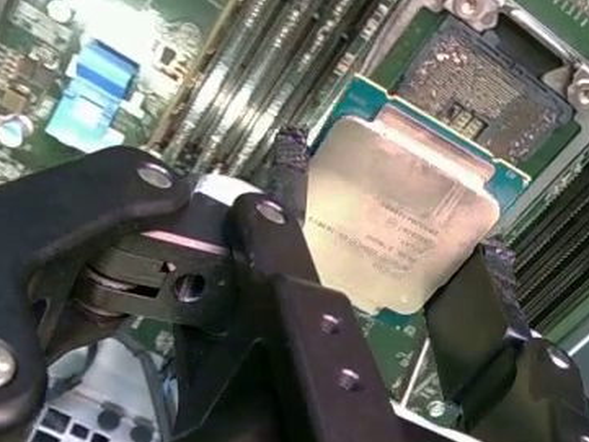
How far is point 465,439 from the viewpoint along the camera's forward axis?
0.089 meters

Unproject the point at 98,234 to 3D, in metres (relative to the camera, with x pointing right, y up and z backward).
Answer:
(-0.027, -0.002, -0.090)

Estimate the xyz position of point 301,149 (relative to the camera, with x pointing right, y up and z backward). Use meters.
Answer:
(0.002, 0.015, -0.141)

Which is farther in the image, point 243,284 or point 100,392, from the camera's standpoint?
point 100,392

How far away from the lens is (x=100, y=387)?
29.8 centimetres

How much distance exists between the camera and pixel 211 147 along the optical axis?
21.6 centimetres

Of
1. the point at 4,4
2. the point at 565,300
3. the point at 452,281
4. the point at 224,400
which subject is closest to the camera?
the point at 224,400

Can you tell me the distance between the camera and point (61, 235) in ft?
0.274

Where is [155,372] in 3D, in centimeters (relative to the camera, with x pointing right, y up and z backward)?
(-5.2, -5.8, -24.5)

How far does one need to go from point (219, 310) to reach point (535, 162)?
0.143 meters

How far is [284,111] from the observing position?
0.210m

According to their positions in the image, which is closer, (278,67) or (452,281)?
(452,281)

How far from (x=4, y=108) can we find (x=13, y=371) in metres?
0.176

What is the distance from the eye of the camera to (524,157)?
21.0cm

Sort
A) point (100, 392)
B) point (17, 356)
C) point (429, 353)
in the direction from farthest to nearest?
point (100, 392), point (429, 353), point (17, 356)

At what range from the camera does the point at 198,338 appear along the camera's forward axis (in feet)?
0.359

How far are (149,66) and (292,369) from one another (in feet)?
0.510

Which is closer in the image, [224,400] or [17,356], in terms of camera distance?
[17,356]

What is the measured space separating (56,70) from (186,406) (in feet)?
0.485

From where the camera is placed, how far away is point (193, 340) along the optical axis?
109 millimetres

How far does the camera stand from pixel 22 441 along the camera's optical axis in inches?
2.49

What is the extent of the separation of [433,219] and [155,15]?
0.111m

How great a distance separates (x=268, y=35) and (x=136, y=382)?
0.571ft
